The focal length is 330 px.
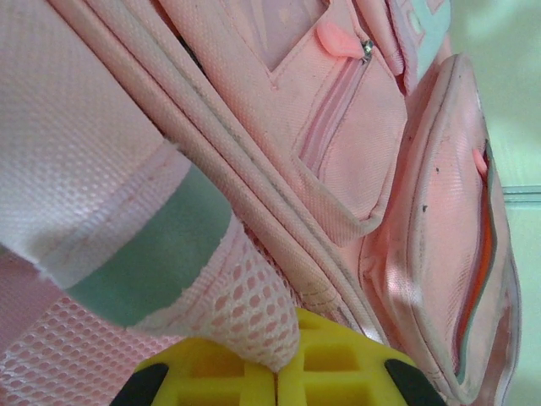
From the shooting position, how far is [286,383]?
0.06m

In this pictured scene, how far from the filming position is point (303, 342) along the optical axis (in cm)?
7.1

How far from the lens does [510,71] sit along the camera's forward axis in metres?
0.52

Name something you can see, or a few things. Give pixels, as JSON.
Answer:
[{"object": "student bag", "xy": [338, 127]}, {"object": "pale grey-blue trim band", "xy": [148, 255]}]

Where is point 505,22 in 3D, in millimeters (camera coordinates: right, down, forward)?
(330, -254, 464)

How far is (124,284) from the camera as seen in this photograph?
51 mm

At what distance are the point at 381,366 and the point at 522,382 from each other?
0.74 metres

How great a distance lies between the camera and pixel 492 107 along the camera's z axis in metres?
0.59

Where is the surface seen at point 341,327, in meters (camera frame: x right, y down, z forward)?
(0.017, 0.030, 0.079)

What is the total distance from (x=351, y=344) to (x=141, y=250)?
4.7 centimetres

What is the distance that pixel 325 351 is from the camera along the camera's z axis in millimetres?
70

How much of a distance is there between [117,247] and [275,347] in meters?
0.03

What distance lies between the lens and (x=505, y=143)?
0.65 meters

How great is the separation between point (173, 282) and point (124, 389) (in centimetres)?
2.2

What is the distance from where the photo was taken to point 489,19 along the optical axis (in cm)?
46.8
